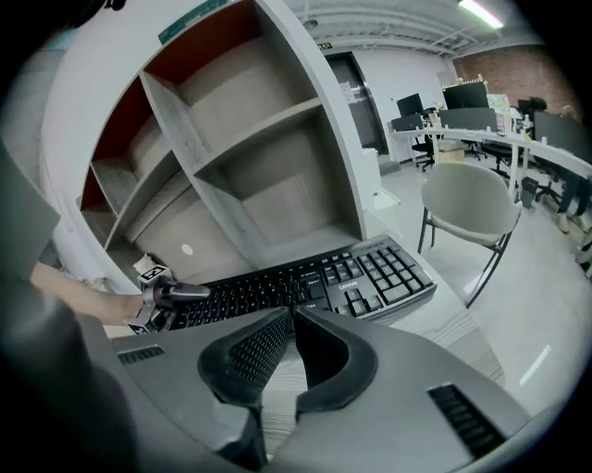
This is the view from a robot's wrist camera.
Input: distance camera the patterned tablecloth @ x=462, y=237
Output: No patterned tablecloth visible
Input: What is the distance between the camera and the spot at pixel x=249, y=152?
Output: 27.7 cm
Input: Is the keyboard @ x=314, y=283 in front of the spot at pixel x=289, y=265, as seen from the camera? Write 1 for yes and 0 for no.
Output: 1
